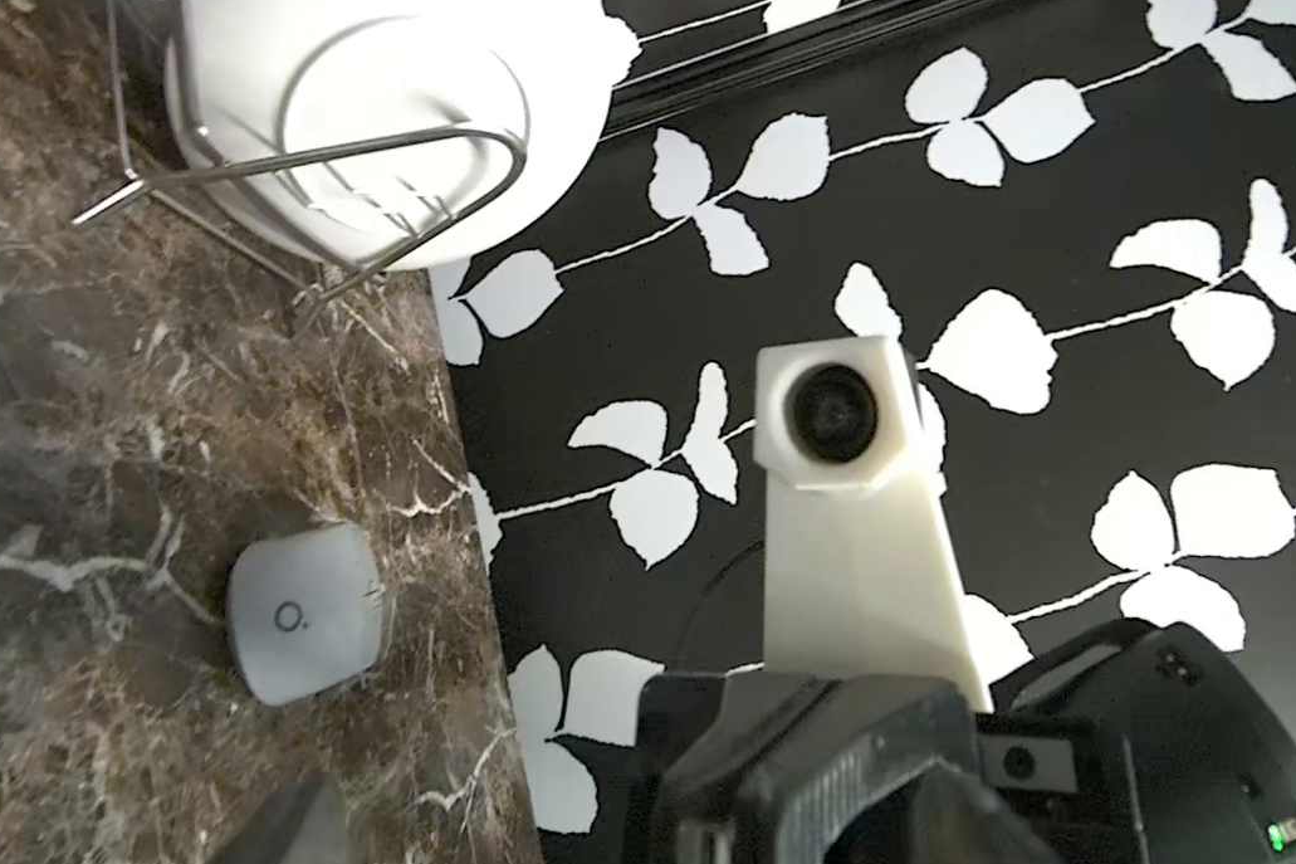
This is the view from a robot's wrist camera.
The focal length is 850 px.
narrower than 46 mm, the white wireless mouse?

No.

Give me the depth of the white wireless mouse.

~340 mm.

